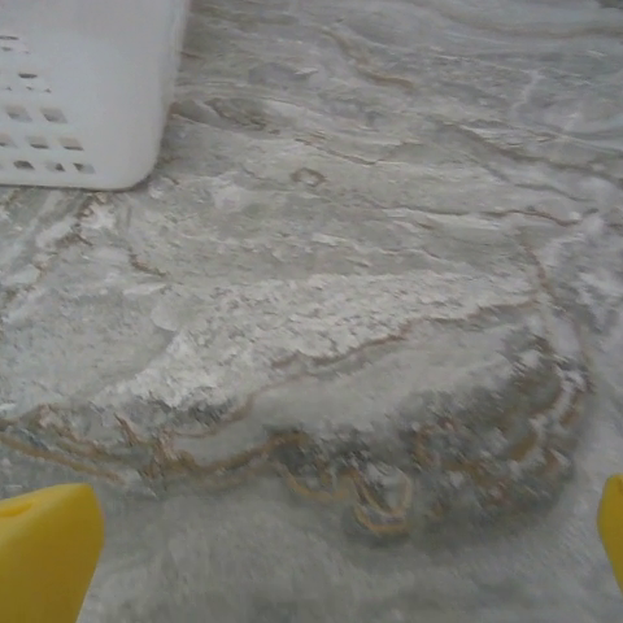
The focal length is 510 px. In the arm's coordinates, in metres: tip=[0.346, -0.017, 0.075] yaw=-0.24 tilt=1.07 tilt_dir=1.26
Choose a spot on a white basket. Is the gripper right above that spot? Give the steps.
White basket: pixel (49, 91)
Spot straight below the gripper: (323, 562)
Gap right in the picture: about -0.086 m
Gap up in the picture: about 0.110 m
Picture right, in the arm's axes = (cos(yaw), sin(yaw)) = (cos(-0.24), sin(-0.24)) = (0.971, -0.238)
Picture up, in the arm's axes = (-sin(yaw), cos(yaw)) = (0.238, 0.971)
Move = gap right * picture right + gap up * picture up = -0.086 * (0.971, -0.238) + 0.110 * (0.238, 0.971) = (-0.057, 0.127) m
Goal = tip + move = (0.346, -0.017) + (-0.057, 0.127) = (0.289, 0.110) m
Length of the move = sqrt((-0.057)^2 + 0.127^2) = 0.139 m
Lined up (within 0.02 m)? 0.139 >= 0.02, so no
